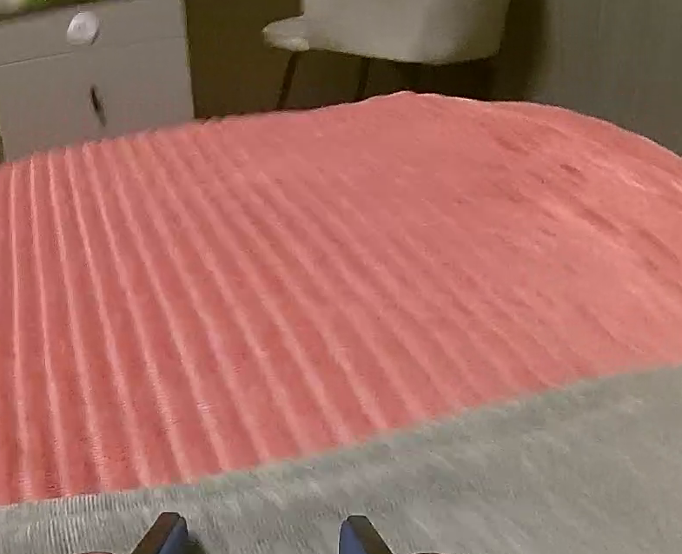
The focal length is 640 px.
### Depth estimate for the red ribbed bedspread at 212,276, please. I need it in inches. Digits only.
9.6

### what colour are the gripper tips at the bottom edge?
They're dark, with a bluish tint on the inner faces.

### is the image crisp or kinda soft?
It's fairly soft and grainy, with fine detail smeared.

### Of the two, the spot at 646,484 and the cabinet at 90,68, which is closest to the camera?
spot at 646,484

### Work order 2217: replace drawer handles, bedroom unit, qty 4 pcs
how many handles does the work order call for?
It calls for 4 pcs.

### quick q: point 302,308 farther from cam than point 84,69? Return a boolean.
false

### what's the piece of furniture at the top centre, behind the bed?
a light-coloured chair

